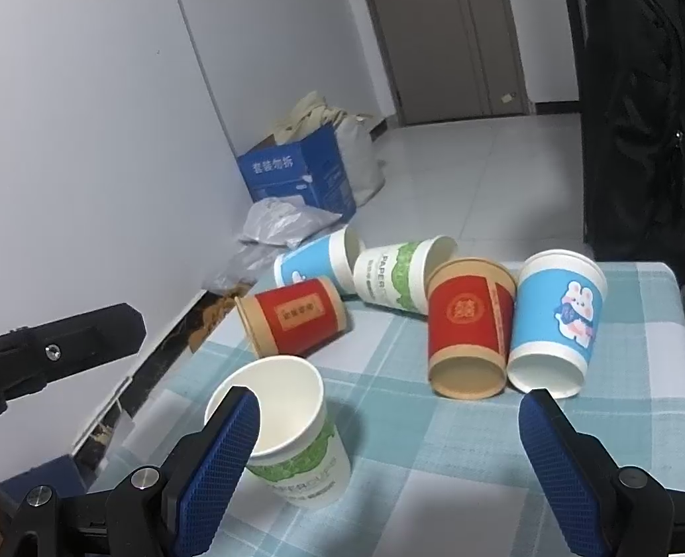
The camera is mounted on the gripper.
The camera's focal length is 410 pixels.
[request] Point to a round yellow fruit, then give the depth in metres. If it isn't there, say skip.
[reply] skip
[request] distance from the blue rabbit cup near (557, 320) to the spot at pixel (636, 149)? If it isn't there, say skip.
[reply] 0.258m.
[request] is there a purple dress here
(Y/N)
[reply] N.
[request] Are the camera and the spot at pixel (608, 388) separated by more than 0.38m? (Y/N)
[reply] N.
